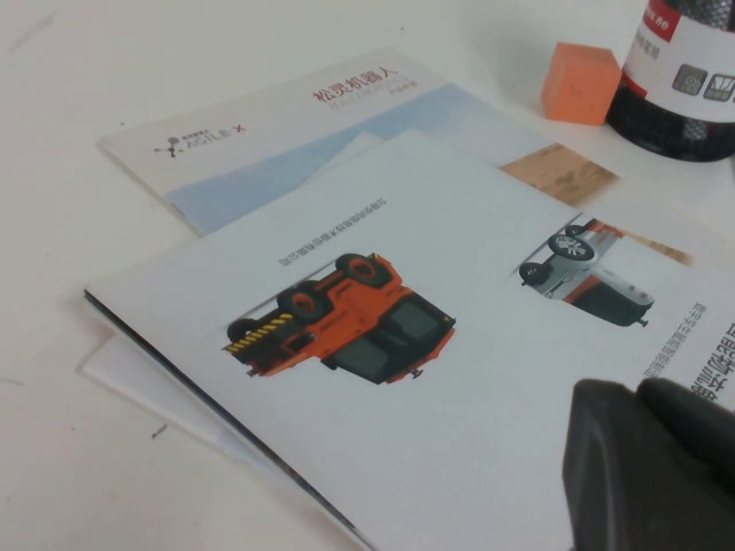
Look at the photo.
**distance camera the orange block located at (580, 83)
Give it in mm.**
428 millimeters.

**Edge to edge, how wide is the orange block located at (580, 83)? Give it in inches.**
1.8 inches.

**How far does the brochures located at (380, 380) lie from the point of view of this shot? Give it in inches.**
10.7 inches.

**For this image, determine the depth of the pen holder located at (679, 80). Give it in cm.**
39.4 centimeters.

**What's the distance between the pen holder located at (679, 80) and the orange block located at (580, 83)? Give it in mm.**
57 millimeters.

